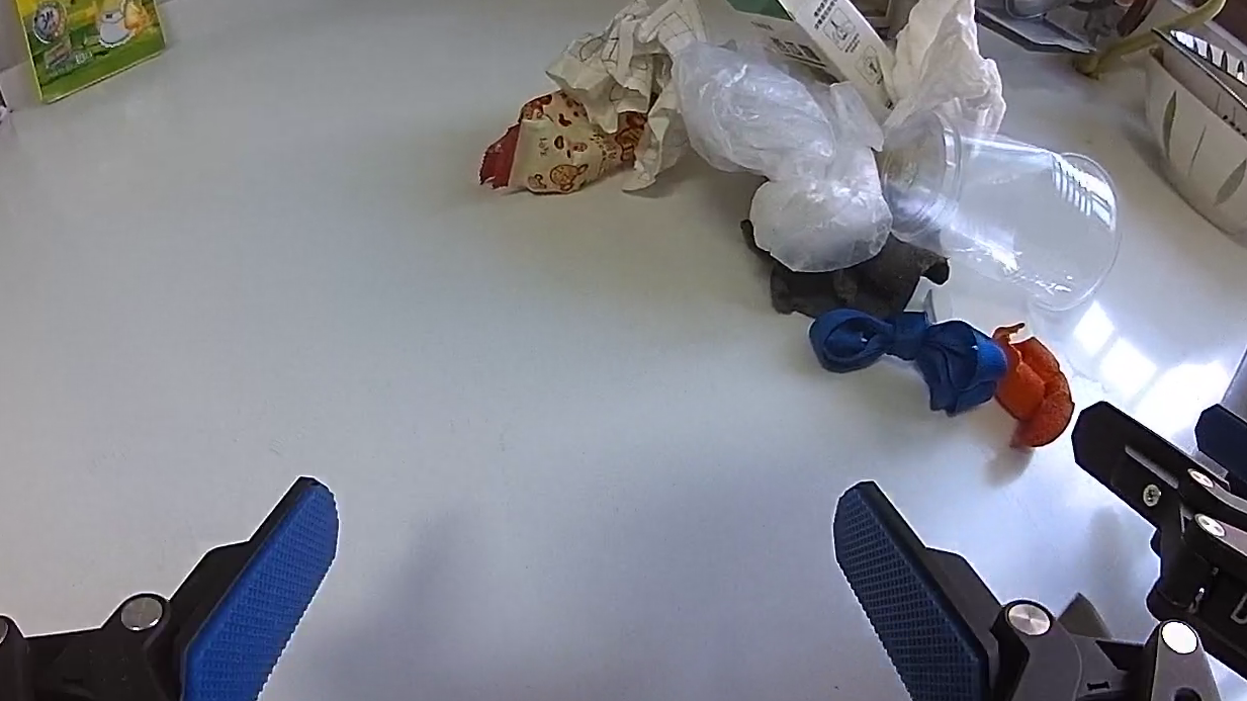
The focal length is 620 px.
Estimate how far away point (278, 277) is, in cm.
21.8
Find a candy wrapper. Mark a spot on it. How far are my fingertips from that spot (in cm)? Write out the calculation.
Where the fingertips would meet: at (585, 472), depth ≈ 13.1 cm
Candy wrapper: at (612, 115), depth ≈ 24.1 cm
Forward = object depth - fingertip depth = 24.1 - 13.1 = 11.0 cm
Right of the fingertips ≈ 1.1 cm
Down from the fingertips ≈ -11.3 cm
Distance = √(forward² + right² + down²) = √(11.0² + 1.1² + (-11.3)²) = 15.8 cm
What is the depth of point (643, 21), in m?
0.22
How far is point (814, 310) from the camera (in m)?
0.21
